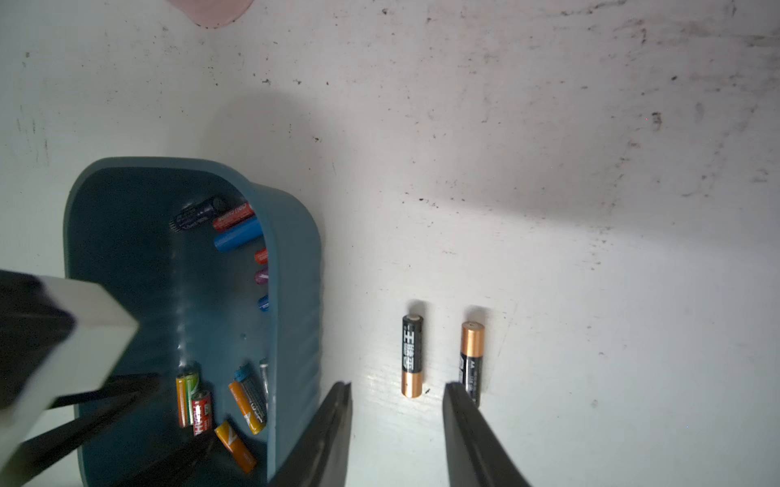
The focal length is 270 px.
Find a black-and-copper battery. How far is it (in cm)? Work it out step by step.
Pixel: (412, 320)
Opposite edges: (411, 397), (412, 314)
Size in pixels = √((412 − 411)² + (397 − 314)²) = 83 px
Actual size ≈ 5.1 cm
Distance from the camera = focal length × actual size ÷ size in pixels = 270 × 5.1 ÷ 83 = 16.6 cm
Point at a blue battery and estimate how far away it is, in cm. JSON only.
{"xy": [245, 232], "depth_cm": 19.8}
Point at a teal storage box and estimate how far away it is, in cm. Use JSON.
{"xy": [188, 289], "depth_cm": 23.2}
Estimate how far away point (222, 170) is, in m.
0.137
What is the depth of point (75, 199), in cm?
16.9
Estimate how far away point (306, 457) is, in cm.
6.4
